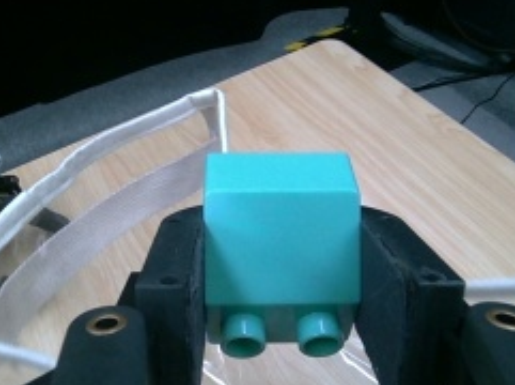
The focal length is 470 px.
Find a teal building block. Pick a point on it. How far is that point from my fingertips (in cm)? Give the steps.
Where the fingertips would meet: pixel (275, 245), depth ≈ 11.2 cm
Teal building block: pixel (281, 204), depth ≈ 9.4 cm
Forward = object depth - fingertip depth = 9.4 - 11.2 = -1.8 cm
Right of the fingertips ≈ 0.0 cm
Down from the fingertips ≈ -1.0 cm
Total distance = sqrt(forward^2 + right^2 + down^2) = sqrt((-1.8)^2 + 0.0^2 + (-1.0)^2) = 2.1 cm
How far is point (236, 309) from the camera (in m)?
0.096
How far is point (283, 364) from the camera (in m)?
0.359
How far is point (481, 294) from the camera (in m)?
0.162
